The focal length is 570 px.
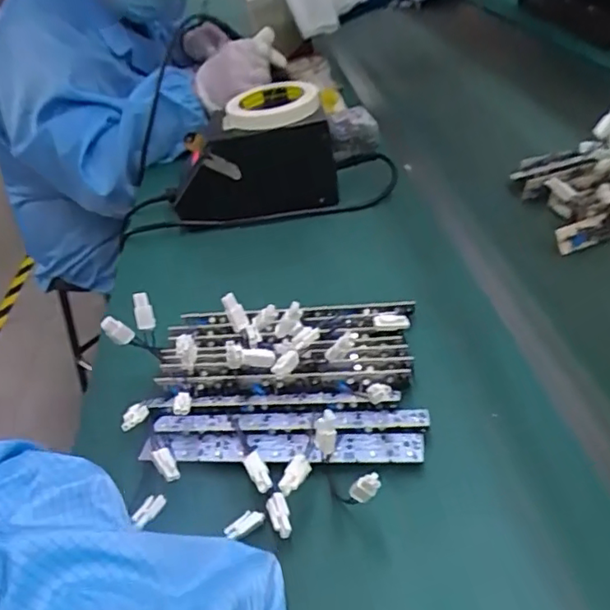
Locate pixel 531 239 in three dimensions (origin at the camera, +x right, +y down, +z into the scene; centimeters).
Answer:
(22.9, -6.6, 57.8)

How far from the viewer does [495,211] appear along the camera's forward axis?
2.046 ft

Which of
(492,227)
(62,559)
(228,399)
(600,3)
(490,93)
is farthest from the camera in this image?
(600,3)

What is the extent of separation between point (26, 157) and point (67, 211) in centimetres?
12.8

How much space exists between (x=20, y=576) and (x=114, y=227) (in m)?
0.827

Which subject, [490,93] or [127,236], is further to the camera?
[490,93]

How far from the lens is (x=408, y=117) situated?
0.840m

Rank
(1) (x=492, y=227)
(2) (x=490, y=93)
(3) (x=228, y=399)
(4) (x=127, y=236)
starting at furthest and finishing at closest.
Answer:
(2) (x=490, y=93)
(4) (x=127, y=236)
(1) (x=492, y=227)
(3) (x=228, y=399)

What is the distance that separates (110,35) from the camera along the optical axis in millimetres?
945

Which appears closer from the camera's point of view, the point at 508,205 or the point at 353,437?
the point at 353,437

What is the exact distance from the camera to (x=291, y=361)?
15.11 inches

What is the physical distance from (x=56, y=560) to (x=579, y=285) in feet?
1.546

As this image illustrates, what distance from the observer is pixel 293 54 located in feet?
3.425

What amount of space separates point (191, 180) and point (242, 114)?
0.093 m

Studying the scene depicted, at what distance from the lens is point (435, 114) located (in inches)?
33.76

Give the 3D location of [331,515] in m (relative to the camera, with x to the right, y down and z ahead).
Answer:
(0.016, 0.127, 0.343)

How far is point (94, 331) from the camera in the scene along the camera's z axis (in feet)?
5.258

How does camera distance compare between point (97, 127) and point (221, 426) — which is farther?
point (97, 127)

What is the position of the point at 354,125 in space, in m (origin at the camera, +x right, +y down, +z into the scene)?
(0.067, -0.242, 0.771)

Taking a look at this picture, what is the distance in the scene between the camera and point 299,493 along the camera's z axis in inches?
13.67

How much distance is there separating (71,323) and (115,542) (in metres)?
1.450

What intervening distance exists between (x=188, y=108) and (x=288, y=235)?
0.301 metres

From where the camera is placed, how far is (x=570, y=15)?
1.129 m
